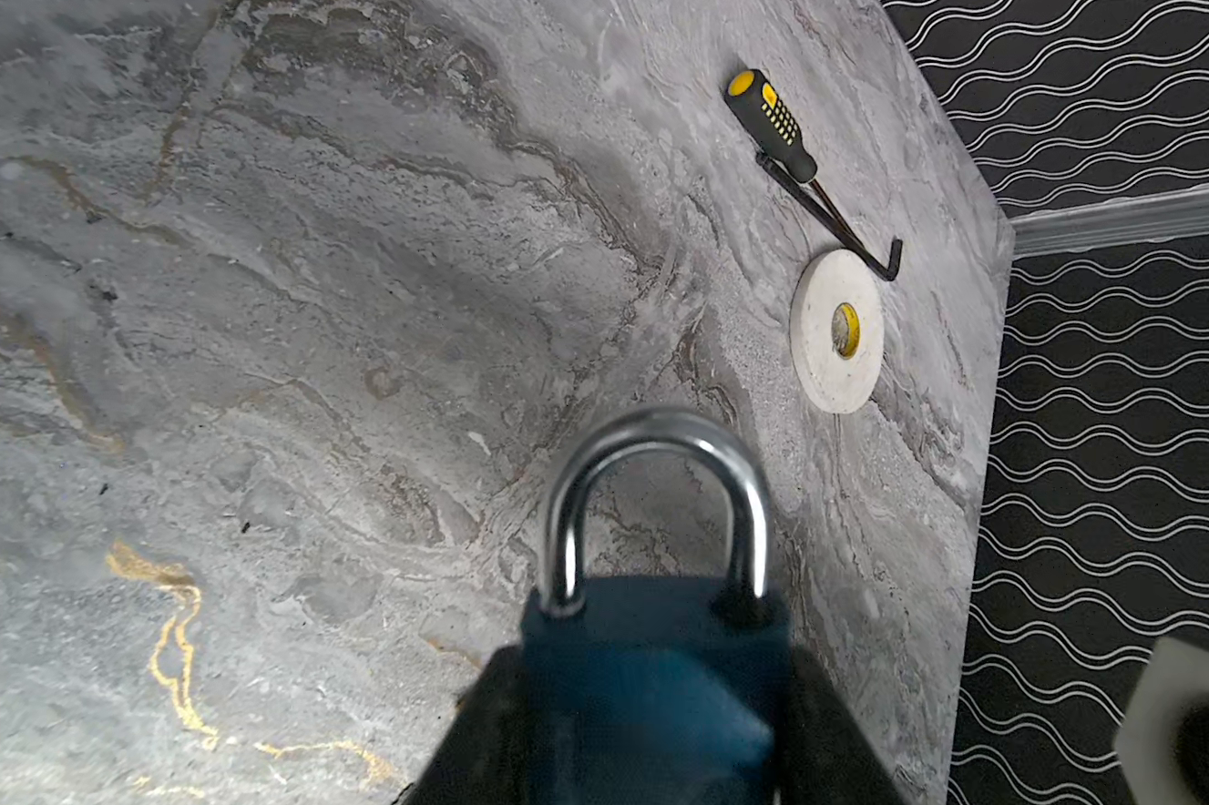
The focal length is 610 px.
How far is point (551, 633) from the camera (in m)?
0.083
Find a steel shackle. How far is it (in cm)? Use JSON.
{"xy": [651, 429], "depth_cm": 8.2}
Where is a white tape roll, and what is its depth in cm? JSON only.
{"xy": [834, 319], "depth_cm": 47.7}
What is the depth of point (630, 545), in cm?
33.8
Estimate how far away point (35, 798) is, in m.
0.182
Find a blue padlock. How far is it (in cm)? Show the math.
Pixel: (651, 657)
Edges: (522, 632), (788, 632)
Apparent span = 788 - 522 = 266 px
Actual span ≈ 3.6 cm
Distance = focal length × actual span / apparent span = 610 × 3.6 / 266 = 8.3 cm
